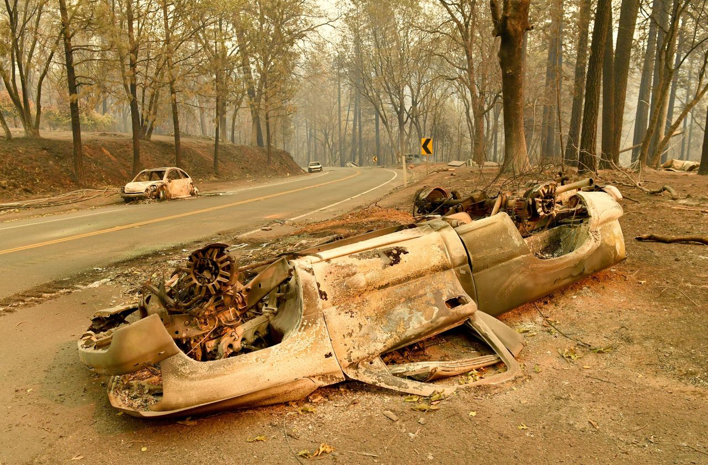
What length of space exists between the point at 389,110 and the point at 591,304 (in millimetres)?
56821

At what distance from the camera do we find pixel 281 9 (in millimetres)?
36594

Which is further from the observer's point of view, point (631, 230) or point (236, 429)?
point (631, 230)

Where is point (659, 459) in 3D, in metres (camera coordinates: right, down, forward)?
(1.76, 1.31, 2.79)

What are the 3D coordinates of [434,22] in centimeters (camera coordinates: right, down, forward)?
(648, -1693, 3891)

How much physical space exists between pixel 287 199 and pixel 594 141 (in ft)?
34.2

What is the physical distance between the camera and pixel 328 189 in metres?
23.2

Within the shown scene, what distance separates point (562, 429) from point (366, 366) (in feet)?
4.52

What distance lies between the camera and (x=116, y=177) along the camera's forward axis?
23.7 m

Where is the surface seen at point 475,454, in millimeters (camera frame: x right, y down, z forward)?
(726, 1325, 2887)

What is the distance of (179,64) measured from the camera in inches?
944

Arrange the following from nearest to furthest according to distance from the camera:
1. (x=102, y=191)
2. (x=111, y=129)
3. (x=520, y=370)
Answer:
(x=520, y=370) < (x=102, y=191) < (x=111, y=129)

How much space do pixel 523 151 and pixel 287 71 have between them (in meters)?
27.2

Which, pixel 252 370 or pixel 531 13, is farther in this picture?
pixel 531 13

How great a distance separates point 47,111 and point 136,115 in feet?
96.4

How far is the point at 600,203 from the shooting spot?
563 centimetres

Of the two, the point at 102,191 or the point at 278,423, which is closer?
the point at 278,423

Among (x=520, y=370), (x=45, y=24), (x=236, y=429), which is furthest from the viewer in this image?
(x=45, y=24)

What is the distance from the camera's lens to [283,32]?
125 ft

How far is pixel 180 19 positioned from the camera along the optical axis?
76.5 ft

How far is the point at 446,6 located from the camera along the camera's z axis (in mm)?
24312

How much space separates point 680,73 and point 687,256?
57.2 metres

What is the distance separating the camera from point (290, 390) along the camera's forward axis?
3389 millimetres
